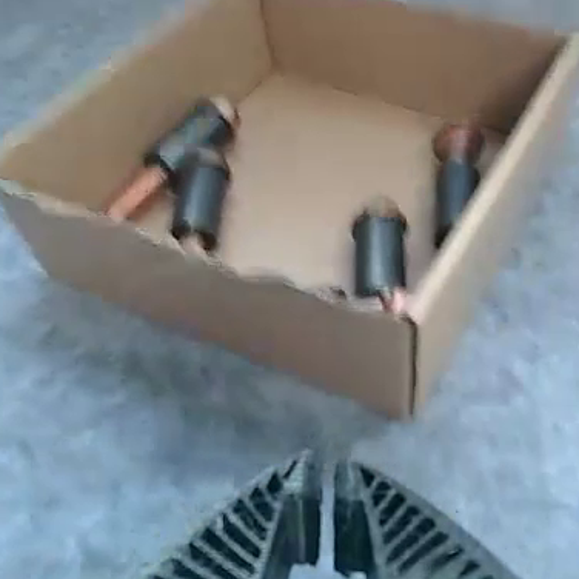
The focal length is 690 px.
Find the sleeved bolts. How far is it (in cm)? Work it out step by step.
Position in the image: (376, 251)
Edge pixels: (354, 254), (403, 255)
Size in pixels = √((403 − 354)² + (255 − 254)²) = 49 px
Physical size ≈ 1.7 cm
Distance = focal length × physical size ÷ size in pixels = 690 × 1.7 ÷ 49 = 23.9 cm
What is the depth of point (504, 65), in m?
0.277
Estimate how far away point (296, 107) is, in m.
0.315
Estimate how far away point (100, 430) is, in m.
0.214
